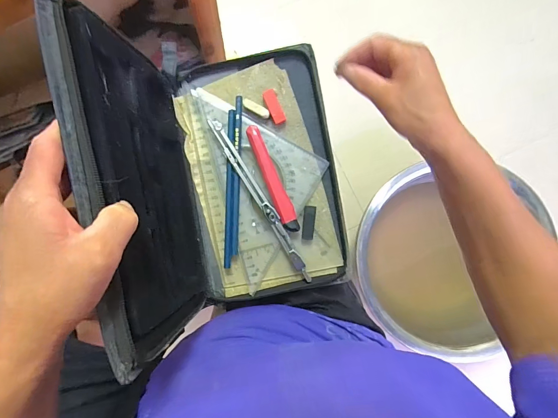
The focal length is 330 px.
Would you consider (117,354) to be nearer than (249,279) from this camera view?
Yes

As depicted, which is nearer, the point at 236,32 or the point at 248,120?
the point at 248,120

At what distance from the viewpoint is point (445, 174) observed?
1.005 ft

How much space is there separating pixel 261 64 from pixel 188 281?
9.79 inches

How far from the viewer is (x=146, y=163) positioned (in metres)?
0.281

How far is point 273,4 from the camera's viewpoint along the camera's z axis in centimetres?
120.5

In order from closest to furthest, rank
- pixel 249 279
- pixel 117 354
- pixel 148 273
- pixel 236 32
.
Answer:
pixel 117 354
pixel 148 273
pixel 249 279
pixel 236 32

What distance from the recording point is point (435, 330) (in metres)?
0.745

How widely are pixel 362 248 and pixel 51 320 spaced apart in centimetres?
62.6

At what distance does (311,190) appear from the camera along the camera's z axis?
0.371m

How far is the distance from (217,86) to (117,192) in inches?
8.02

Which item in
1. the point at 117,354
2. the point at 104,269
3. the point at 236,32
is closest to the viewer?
the point at 104,269

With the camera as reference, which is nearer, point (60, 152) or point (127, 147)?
point (60, 152)

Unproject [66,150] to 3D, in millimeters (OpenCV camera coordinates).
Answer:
(-135, -37, 200)

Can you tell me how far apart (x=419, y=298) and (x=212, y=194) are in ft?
1.948

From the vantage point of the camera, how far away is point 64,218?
0.180 m

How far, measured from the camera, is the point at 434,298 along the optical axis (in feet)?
2.409

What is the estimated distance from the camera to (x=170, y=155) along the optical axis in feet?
1.079

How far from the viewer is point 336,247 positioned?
14.70 inches

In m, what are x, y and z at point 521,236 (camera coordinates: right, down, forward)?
(0.194, 0.022, 0.279)

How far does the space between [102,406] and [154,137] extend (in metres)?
0.303

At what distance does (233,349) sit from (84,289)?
16.2cm

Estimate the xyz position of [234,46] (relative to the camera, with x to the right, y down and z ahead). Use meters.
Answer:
(-0.173, -0.619, 1.257)
